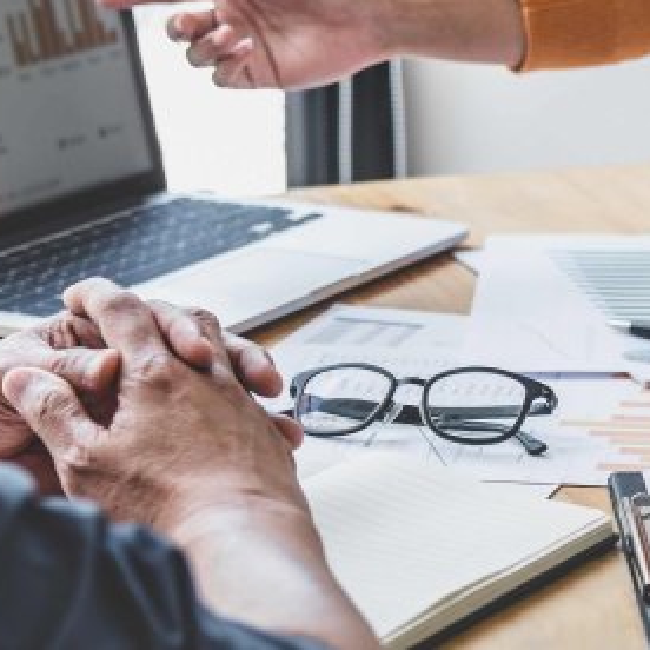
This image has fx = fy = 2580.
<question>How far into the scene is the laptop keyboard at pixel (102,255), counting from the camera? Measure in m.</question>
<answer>1.403 metres</answer>
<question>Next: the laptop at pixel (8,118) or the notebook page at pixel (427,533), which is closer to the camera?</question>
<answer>The notebook page</answer>
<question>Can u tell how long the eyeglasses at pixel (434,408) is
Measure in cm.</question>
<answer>11.8 centimetres</answer>
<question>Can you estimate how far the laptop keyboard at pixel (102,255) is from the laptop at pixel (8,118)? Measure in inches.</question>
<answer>3.9 inches</answer>
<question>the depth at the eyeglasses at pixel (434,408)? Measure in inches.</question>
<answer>46.0 inches</answer>
